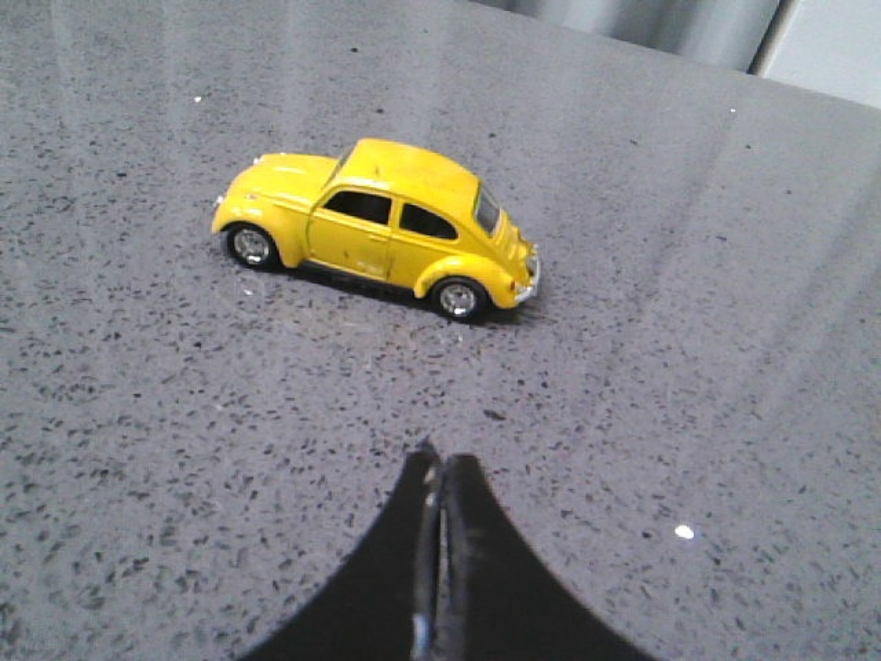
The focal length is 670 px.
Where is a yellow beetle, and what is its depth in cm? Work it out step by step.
Position in the image: (393, 212)
Edge pixels: (233, 181), (537, 258)
Size in the image = √((537 - 233)² + (258 - 181)²) = 314 px
Physical size ≈ 10.4 cm
Distance from the camera = focal length · physical size / size in the image = 670 · 10.4 / 314 = 22.2 cm
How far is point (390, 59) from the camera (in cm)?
41.4
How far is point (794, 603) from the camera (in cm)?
16.1
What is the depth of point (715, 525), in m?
0.17
